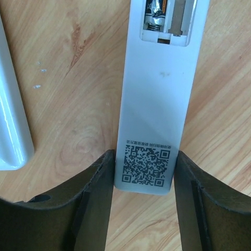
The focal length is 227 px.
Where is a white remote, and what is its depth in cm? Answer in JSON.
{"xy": [153, 100], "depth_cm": 11.6}
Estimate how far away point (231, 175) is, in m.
0.157
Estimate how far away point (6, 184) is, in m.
0.163
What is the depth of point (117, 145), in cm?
12.6
